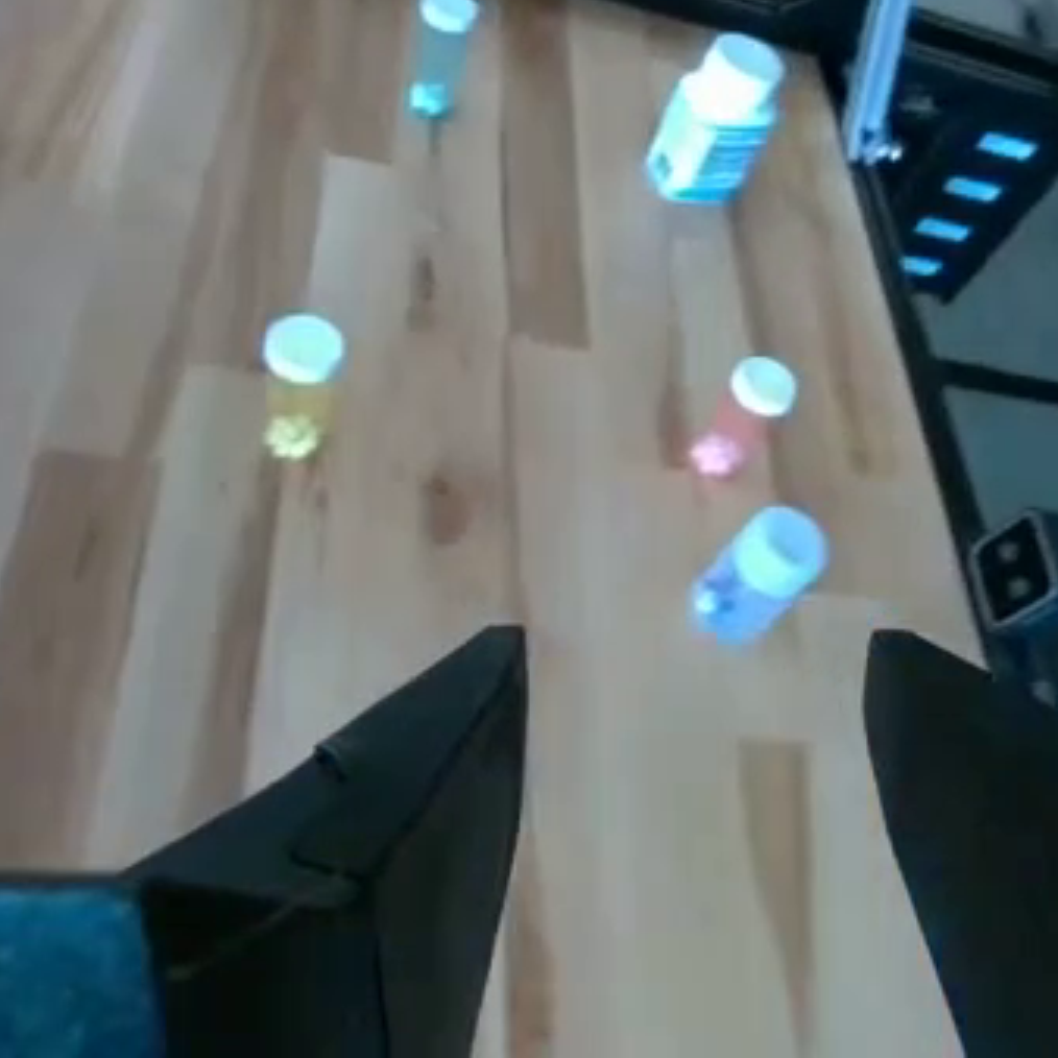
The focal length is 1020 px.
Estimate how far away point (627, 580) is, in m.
0.42
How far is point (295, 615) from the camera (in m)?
0.37
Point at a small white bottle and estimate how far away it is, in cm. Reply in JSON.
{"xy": [718, 120], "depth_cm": 52.5}
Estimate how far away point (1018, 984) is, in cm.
7.6
